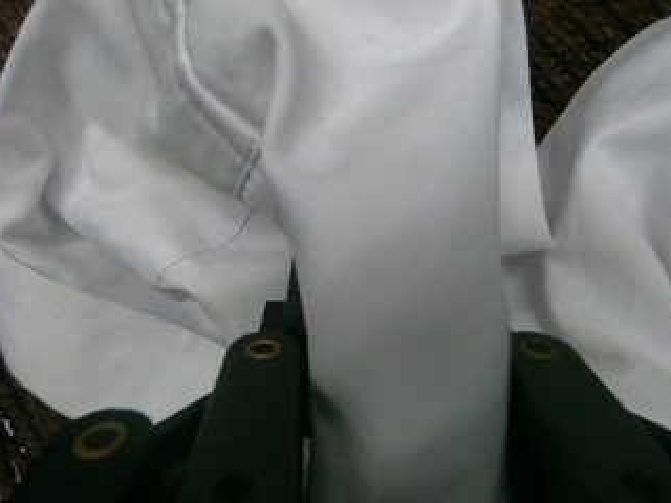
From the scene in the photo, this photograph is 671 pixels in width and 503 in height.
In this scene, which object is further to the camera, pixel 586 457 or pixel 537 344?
pixel 537 344

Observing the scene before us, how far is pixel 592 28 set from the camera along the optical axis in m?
0.14

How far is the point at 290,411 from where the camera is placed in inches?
2.41

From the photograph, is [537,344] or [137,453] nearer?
[137,453]

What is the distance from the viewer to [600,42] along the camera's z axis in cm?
13.6

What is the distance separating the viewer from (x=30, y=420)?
149 mm

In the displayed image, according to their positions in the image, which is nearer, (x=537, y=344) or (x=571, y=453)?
(x=571, y=453)

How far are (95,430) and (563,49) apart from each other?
0.505 ft

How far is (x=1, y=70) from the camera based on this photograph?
0.16 m

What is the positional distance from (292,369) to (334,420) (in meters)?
0.01

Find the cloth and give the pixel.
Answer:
(405,260)

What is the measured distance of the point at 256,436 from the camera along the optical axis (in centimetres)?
5.7

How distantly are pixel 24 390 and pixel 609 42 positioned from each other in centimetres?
21.3

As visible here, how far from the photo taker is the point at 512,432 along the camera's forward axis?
7.2cm

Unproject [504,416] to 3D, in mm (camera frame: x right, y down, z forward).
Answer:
(26, 26, 72)

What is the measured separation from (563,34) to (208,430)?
0.15m

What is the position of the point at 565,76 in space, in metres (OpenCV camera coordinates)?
(0.069, -0.053, 0.137)

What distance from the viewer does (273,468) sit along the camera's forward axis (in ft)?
0.17
